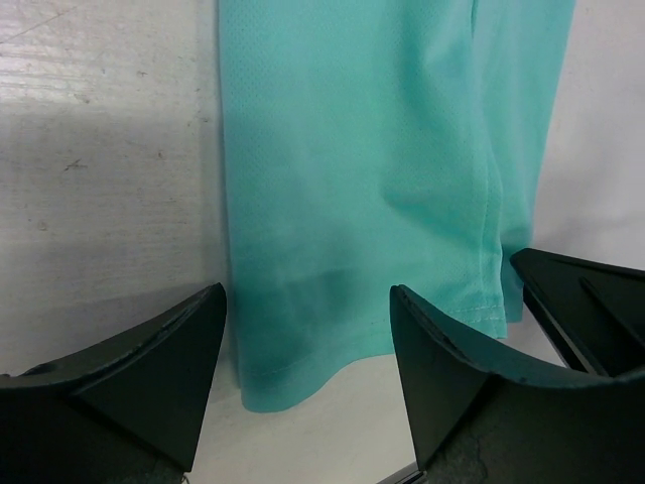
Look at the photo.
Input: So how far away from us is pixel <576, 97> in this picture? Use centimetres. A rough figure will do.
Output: 27 cm
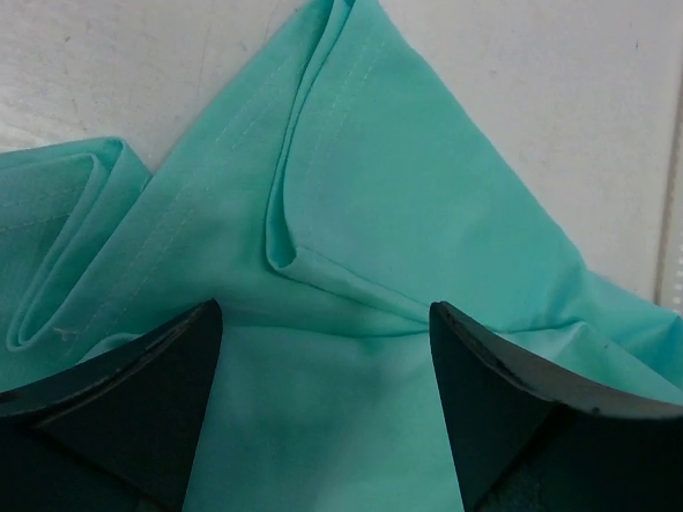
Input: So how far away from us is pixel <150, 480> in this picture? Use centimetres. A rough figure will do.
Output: 9 cm
